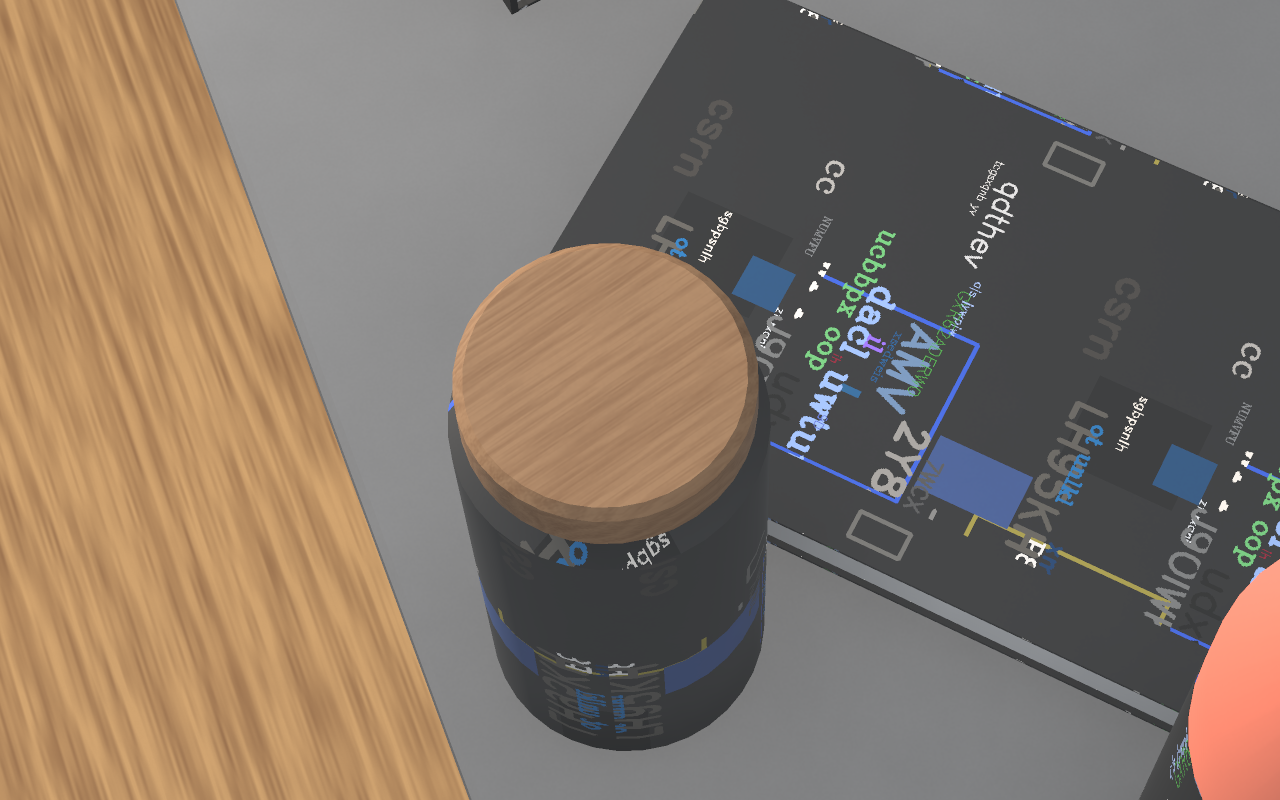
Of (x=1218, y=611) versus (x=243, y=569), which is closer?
(x=1218, y=611)

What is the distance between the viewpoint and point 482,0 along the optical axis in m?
0.723

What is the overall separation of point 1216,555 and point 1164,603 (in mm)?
17

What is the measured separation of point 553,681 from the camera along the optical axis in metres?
0.601

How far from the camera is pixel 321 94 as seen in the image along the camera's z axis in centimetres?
71.3

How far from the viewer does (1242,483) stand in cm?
64.6

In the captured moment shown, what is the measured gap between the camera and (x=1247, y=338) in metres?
0.661

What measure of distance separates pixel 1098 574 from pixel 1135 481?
25 millimetres

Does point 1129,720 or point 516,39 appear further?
point 516,39

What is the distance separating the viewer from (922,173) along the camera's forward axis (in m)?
0.681

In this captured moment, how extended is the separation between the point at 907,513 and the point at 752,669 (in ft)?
0.165

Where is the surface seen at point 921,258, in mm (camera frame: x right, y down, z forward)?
(67, -34, 672)

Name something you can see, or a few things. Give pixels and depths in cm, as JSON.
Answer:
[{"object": "jar", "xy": [615, 491], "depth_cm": 51.5}]

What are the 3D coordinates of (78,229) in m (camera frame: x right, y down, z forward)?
(-0.351, -0.107, 1.774)

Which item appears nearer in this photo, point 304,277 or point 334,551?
point 304,277

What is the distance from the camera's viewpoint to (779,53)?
69.6 cm

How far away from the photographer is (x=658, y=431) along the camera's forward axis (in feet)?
1.705

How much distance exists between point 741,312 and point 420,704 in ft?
3.290
